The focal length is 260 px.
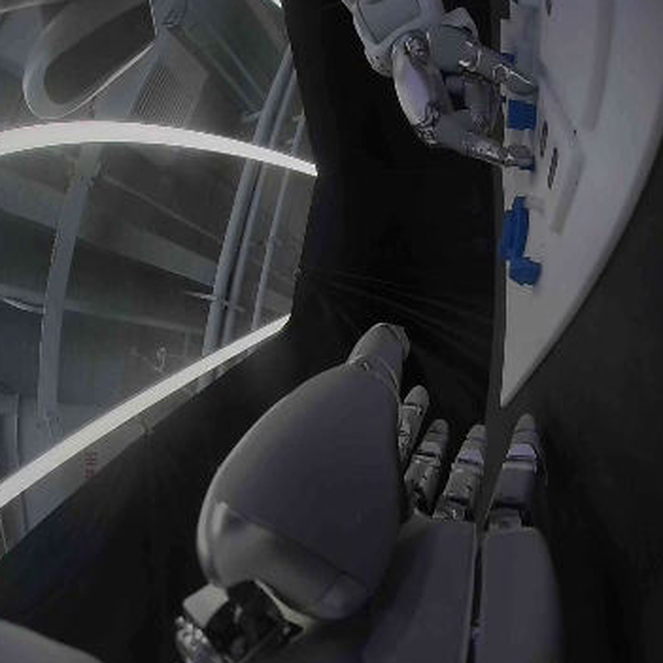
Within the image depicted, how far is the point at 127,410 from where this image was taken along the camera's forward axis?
3.793 feet

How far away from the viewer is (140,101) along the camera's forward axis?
1.64 m

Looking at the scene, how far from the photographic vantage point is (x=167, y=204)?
1947 millimetres

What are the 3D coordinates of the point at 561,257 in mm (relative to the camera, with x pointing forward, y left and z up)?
(93, -111, 30)

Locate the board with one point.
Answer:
[609,78]

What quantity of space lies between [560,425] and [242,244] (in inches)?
102.15

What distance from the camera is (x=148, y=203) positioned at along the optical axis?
1793 mm

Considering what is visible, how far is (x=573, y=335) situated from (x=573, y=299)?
0.045ft

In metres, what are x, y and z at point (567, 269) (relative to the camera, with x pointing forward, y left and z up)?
(0.086, -0.106, 0.024)

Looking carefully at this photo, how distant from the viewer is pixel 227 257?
2.28 meters

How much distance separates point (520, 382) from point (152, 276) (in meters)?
2.46

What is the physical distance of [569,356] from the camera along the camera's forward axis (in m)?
0.09

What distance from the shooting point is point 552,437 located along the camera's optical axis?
8.8cm

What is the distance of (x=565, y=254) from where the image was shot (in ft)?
0.29
